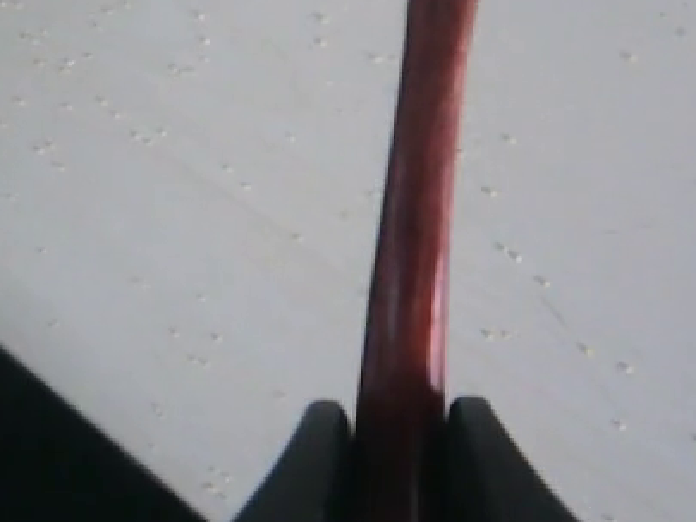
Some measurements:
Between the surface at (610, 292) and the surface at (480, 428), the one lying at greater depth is the surface at (610, 292).
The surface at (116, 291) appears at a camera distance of 27 centimeters.
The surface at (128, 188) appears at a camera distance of 27 centimeters.
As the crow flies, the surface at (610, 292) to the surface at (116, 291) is 15 centimeters.
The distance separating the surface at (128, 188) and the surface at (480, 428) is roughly 19 centimeters.
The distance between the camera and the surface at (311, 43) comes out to 24 centimeters.
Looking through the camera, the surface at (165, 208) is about 26 centimeters away.
